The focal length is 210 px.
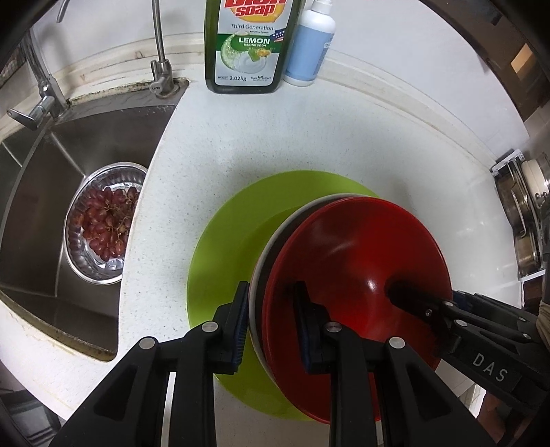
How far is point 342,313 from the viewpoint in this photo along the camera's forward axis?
14.0 centimetres

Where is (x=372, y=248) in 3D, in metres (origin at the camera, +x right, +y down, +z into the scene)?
(0.069, 0.010, 0.134)

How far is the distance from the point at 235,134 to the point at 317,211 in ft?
0.568

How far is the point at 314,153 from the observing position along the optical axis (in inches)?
9.17

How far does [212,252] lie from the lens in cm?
15.0

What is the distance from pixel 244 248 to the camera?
160mm

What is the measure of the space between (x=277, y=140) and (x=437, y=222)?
0.256 metres

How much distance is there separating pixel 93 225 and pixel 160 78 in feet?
0.908

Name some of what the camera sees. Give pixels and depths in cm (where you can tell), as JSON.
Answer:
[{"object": "white bowl", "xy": [271, 240]}, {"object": "blue bottle", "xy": [309, 45]}, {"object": "lime green plate", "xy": [233, 224], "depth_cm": 16.1}, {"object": "red bowl", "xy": [361, 248], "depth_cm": 13.6}, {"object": "dish soap bottle", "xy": [248, 45]}, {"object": "steel sink", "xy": [34, 206]}]

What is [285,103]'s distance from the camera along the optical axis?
0.258 m

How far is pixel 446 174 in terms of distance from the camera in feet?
0.972

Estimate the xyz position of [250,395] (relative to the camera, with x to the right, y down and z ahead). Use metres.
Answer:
(-0.016, 0.119, 0.121)

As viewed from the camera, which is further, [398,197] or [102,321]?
[102,321]

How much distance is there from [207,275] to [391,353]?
12.5 centimetres

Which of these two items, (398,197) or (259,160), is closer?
(259,160)

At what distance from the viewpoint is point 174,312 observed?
15.3cm

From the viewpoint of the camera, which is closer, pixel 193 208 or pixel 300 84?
pixel 193 208

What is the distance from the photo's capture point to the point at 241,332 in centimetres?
8.2
